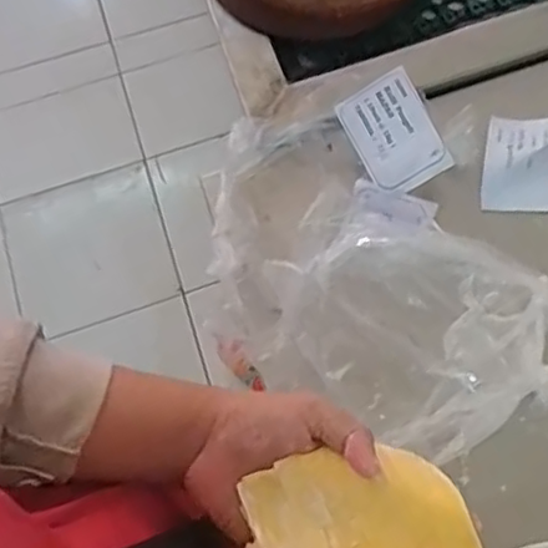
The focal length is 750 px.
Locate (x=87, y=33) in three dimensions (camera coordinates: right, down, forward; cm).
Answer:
(-44.3, -58.5, 184.5)

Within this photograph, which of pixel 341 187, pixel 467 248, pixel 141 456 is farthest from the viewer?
pixel 341 187

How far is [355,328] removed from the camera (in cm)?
51.7

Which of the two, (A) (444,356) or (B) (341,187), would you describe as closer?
(A) (444,356)

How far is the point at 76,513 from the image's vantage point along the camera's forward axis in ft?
1.366

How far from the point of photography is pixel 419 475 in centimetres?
43.5

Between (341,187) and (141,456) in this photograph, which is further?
(341,187)

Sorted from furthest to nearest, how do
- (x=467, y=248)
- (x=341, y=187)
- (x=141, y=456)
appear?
(x=341, y=187) → (x=467, y=248) → (x=141, y=456)

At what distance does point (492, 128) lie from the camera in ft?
1.873

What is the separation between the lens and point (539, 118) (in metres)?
0.571

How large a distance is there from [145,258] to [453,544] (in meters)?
1.113

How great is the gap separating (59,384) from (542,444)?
32.3cm

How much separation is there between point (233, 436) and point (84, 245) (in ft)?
3.644

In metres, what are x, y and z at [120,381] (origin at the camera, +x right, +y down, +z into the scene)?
(-0.087, 0.062, 0.454)

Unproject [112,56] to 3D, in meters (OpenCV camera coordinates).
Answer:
(-0.329, -0.454, 1.583)

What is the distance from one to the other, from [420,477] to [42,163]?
1287 mm

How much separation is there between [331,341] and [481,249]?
0.403 feet

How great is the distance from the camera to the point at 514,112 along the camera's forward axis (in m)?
0.575

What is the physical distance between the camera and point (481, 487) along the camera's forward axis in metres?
0.512

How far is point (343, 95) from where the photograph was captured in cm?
56.8

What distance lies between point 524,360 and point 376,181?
0.173 metres

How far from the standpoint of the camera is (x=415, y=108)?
55.1cm
